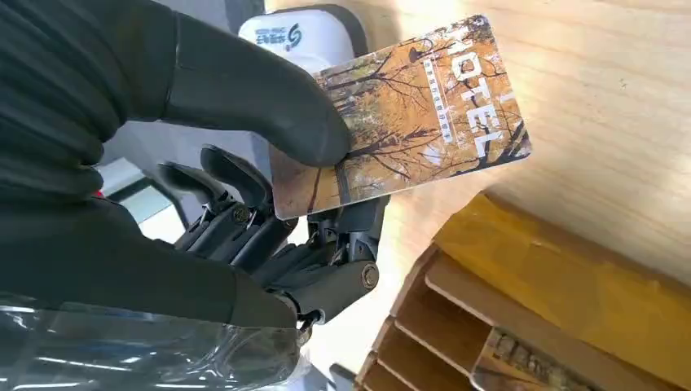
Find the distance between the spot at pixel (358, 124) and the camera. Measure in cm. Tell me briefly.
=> The depth is 12.1 cm.
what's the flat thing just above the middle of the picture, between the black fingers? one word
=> card
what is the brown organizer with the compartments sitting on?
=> a light wood surface
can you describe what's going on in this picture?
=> a black robotic hand is pinching a card that says hotel and shows autumn trees. below it is a pale wood-grain surface with a brown compartmented organizer at the lower right and a white rounded device with a logo near the top. some clear plastic covers part of the hand at the lower left.
